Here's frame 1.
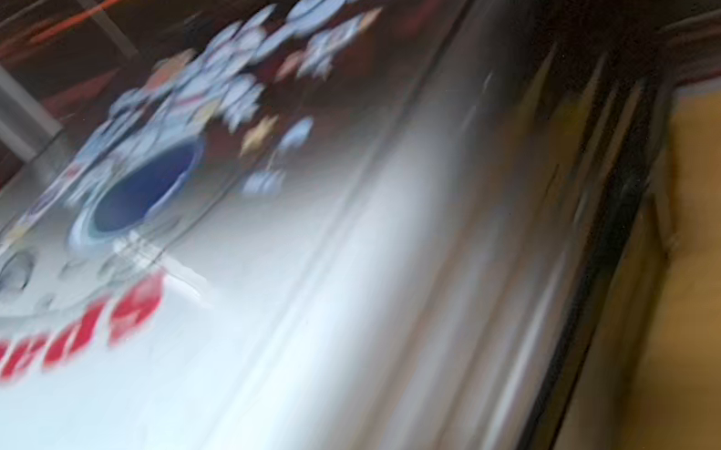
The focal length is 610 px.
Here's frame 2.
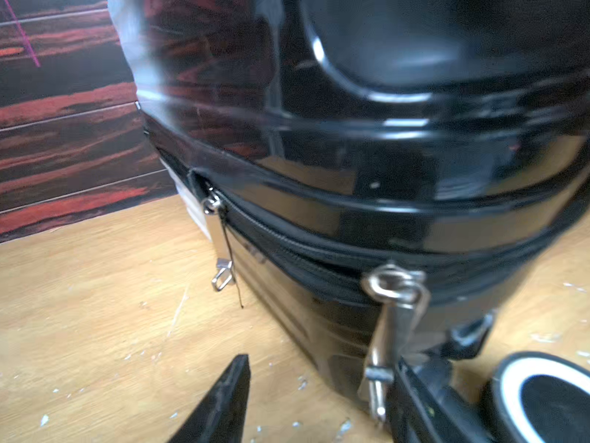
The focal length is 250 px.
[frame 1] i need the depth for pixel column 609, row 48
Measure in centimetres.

Roughly 28.3 cm.

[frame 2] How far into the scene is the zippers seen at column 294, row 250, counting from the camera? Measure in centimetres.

9.0 cm.

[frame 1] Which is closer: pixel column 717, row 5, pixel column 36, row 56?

Pixel column 717, row 5 sits closer.

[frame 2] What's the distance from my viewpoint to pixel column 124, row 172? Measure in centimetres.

Estimated at 46.0 cm.

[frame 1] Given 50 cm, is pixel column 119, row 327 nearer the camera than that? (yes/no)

yes

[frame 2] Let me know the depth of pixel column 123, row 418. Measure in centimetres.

Depth: 17.0 cm.

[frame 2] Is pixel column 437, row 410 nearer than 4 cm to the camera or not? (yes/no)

no

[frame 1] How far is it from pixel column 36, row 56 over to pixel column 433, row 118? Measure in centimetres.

Straight line: 70.0 cm.

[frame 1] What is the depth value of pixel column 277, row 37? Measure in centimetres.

I'd estimate 34.1 cm.

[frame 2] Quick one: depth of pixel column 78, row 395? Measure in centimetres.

18.9 cm from the camera.

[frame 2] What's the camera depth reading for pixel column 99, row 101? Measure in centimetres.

Maybe 40.7 cm.

